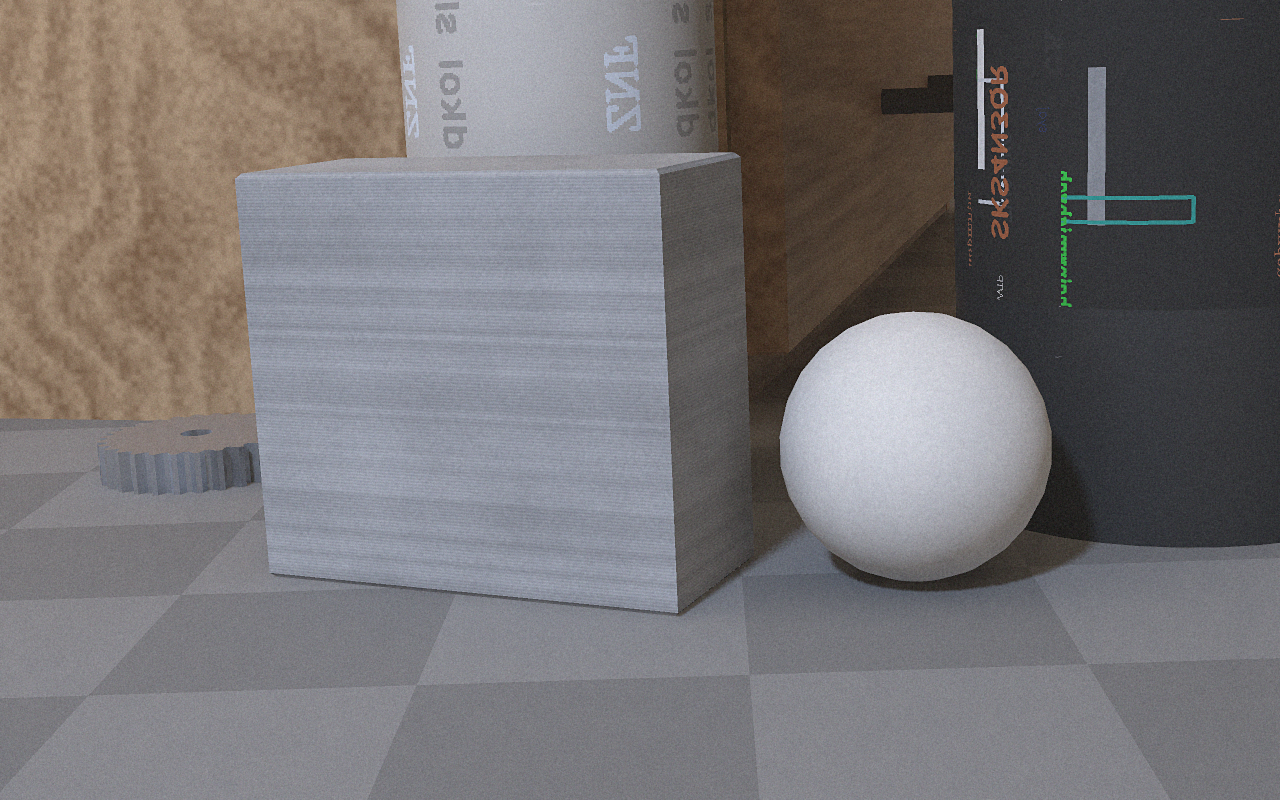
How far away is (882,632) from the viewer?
0.875ft

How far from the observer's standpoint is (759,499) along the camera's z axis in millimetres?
345

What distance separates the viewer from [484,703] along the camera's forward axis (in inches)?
9.67

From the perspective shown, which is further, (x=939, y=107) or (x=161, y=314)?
(x=939, y=107)

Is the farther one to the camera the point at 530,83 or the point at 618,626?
the point at 530,83

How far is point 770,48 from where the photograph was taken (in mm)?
406

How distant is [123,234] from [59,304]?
0.085ft

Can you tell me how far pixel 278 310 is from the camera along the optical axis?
0.297 metres

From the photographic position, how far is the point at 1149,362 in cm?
29.7

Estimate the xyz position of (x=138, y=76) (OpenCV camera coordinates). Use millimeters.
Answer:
(-118, -76, 428)

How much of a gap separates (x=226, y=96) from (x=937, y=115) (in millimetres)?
358

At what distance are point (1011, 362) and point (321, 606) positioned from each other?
0.116 m

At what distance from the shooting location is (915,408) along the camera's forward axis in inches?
10.59

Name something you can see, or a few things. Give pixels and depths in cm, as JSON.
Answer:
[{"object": "ball", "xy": [915, 446], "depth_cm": 26.8}, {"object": "box", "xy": [503, 374], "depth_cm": 28.2}]

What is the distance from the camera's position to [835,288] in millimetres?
480

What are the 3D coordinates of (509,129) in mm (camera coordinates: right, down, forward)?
(-23, -48, 322)

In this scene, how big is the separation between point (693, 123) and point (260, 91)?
132 mm

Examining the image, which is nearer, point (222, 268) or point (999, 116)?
point (999, 116)
